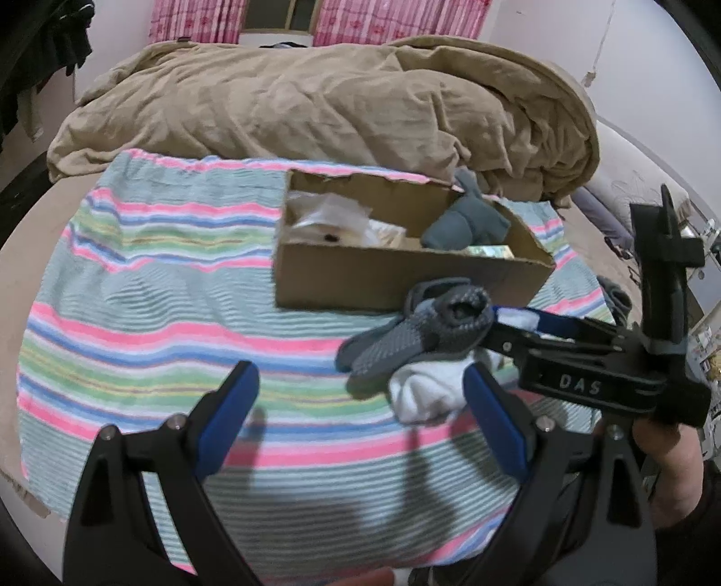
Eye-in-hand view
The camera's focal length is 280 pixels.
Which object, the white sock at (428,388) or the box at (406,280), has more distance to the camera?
The box is farther.
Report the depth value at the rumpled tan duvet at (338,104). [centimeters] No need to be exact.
Around 35 centimeters.
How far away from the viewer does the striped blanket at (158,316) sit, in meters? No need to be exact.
0.18 meters or so.
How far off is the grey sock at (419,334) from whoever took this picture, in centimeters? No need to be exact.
It's roughly 15 centimeters from the lens.
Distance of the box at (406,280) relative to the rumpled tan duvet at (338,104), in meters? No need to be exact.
Close to 0.33 meters.
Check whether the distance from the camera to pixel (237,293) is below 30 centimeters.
yes
